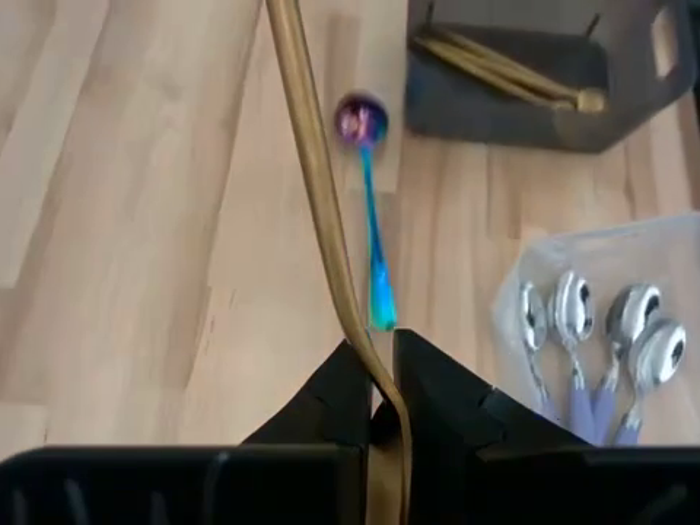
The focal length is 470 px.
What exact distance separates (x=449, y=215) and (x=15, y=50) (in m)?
0.403

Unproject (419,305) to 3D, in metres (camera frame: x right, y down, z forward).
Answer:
(0.050, 0.031, 0.344)

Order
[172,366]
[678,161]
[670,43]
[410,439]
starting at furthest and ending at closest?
[678,161]
[670,43]
[172,366]
[410,439]

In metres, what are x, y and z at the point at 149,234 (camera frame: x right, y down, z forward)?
(-0.152, -0.022, 0.355)

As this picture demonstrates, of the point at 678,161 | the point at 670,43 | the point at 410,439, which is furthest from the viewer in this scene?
the point at 678,161

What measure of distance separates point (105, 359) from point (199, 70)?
251mm

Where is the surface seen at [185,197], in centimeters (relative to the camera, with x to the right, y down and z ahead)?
(-12.8, -5.1, 36.6)

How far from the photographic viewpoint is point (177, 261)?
0.349 metres

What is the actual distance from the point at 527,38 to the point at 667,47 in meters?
0.116

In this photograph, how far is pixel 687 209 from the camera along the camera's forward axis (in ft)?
1.247

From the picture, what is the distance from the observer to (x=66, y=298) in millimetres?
336

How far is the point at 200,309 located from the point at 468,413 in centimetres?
29.8

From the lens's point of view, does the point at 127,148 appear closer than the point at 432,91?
No

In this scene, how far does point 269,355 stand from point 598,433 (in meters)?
0.228

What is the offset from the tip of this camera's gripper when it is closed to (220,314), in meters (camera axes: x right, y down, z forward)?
(-0.102, 0.018, 0.228)

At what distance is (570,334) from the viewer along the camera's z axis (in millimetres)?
334

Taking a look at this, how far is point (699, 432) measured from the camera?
0.322m

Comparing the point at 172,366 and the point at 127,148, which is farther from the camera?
the point at 127,148

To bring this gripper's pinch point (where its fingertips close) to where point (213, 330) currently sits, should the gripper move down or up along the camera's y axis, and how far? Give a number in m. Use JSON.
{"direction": "down", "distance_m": 0.029}

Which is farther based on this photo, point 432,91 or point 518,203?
point 518,203

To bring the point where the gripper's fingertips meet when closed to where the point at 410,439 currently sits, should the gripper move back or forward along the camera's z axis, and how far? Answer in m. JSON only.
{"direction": "back", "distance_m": 0.024}

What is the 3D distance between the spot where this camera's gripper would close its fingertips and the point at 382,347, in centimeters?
22.7

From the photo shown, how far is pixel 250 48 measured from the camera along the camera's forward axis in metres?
0.416

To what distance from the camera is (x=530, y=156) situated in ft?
1.281

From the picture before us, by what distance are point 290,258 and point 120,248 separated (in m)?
0.129

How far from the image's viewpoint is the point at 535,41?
1.398 ft

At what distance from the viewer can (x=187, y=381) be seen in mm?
321
